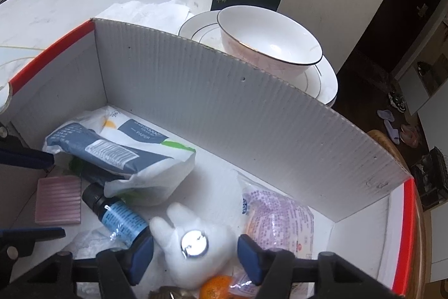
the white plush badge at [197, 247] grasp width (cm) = 3.7
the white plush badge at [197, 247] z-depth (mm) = 132
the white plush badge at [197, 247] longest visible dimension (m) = 0.056
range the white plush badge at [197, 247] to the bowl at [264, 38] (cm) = 23.7
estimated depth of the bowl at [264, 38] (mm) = 226
